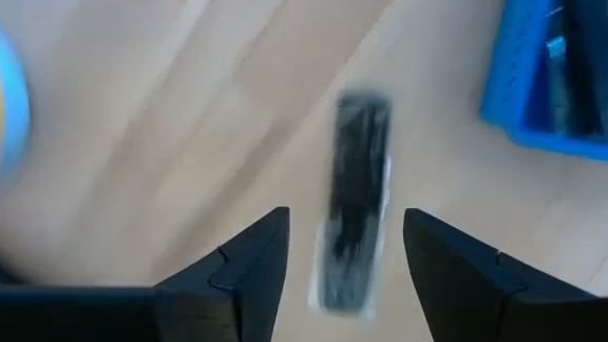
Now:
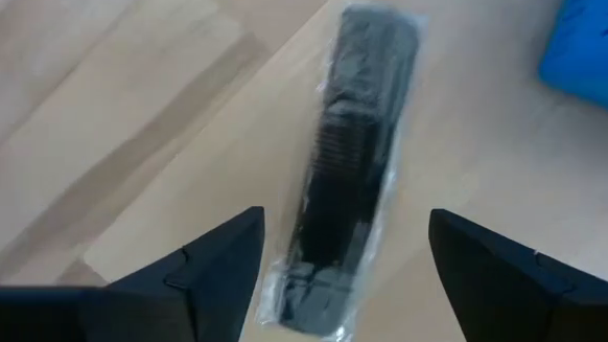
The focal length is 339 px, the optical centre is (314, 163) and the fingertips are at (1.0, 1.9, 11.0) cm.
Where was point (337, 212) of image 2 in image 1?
[352, 227]
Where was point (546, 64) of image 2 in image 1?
[485, 112]
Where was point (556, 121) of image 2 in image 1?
[502, 149]
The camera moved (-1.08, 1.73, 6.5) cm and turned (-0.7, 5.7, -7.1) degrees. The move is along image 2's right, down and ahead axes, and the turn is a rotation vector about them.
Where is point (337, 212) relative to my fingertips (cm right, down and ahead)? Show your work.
In image 1: (352, 227)
Lens distortion: small
With the camera's turn undone = (352, 227) rotated by (0.7, -5.7, 7.1) degrees = (310, 225)
Disparity in x = 310 - 337 = -27 px
Pixels from centre = 310 - 314 = -4 px
Depth = (focal length × move right - pixels from centre × move ahead) / disparity = (339 × (-1.08) - (-4) × 6.5) / (-27) = (-366.12 - (-26)) / (-27) = -340.12 / (-27) = 12.6 cm
Right of the camera = (x - centre x) × depth / focal length = (337 - 314) × 12.6 / 339 = 0.9 cm
Down from the camera = (y - centre y) × depth / focal length = (212 - 163) × 12.6 / 339 = 1.8 cm
From the fingertips = (right, down, depth) - fingertips = (0.9, 1.8, 12.6) - (1.0, 1.9, 11.0) = (-0.1, -0.1, 1.6) cm
Between the fingers? no
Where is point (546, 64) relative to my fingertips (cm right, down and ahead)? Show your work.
In image 1: (485, 112)
Lens distortion: small
With the camera's turn undone = (485, 112) rotated by (0.7, -5.7, 7.1) degrees = (450, 129)
Disparity in x = 450 - 546 = -96 px
Pixels from centre = 450 - 314 = 136 px
Depth = (focal length × move right - pixels from centre × move ahead) / disparity = (339 × (-1.08) - 136 × 6.5) / (-96) = (-366.12 - 884) / (-96) = -1250.12 / (-96) = 13.0 cm
Right of the camera = (x - centre x) × depth / focal length = (546 - 314) × 13.0 / 339 = 8.9 cm
Down from the camera = (y - centre y) × depth / focal length = (64 - 163) × 13.0 / 339 = -3.8 cm
From the fingertips = (right, down, depth) - fingertips = (8.9, -3.8, 13.0) - (1.0, 1.9, 11.0) = (7.9, -5.7, 2.0) cm
Between the fingers? no
